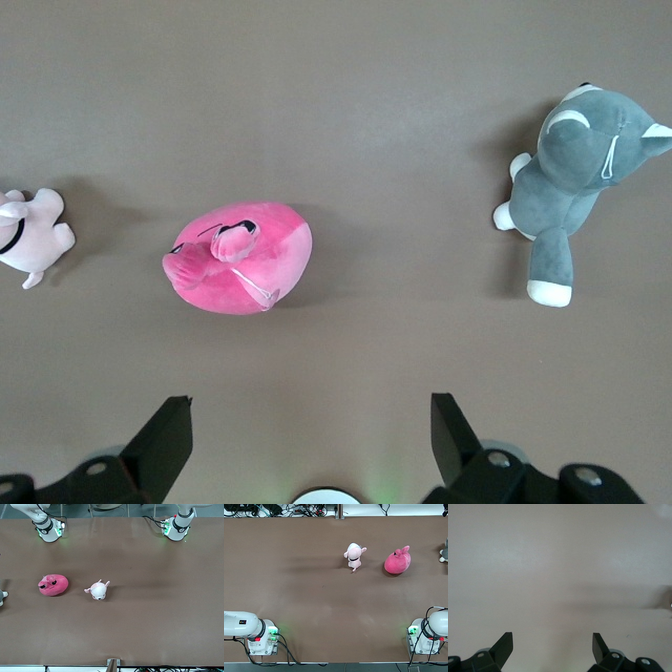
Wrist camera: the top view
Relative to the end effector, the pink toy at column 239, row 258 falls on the left.
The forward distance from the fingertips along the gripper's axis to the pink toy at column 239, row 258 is 28.3 centimeters.
